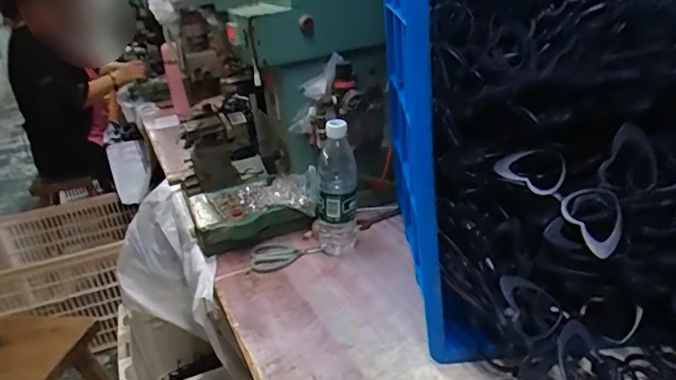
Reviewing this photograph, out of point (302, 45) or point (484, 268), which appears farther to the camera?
point (302, 45)

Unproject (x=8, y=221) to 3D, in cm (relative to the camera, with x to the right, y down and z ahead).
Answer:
(-120.2, 11.4, 187.4)

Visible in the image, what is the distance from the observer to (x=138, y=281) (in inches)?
52.39

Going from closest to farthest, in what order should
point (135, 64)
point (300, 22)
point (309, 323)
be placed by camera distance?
1. point (309, 323)
2. point (300, 22)
3. point (135, 64)

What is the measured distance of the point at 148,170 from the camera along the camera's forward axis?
6.823 feet

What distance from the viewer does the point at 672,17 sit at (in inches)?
22.88

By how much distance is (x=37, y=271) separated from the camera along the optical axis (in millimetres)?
1560

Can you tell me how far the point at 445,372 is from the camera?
2.040 ft

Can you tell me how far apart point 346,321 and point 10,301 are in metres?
1.342

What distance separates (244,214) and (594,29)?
0.580 metres

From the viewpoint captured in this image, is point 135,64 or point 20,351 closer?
point 20,351

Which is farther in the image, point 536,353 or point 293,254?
point 293,254

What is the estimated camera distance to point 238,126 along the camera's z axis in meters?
1.044

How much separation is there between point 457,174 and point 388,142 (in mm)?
310

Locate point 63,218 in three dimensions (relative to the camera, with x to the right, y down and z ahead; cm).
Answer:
(-107.4, 11.0, 201.3)

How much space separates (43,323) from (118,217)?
3.025 ft

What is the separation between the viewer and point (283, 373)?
0.647 m

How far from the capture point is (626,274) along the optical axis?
537 mm

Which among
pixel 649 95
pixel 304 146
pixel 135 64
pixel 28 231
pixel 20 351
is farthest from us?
pixel 28 231

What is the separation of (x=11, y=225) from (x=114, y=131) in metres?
0.495

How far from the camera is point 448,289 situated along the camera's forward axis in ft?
2.082

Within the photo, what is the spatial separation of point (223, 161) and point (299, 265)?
31.9 cm

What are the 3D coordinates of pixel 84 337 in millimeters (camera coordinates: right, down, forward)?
(-559, 324, 1131)
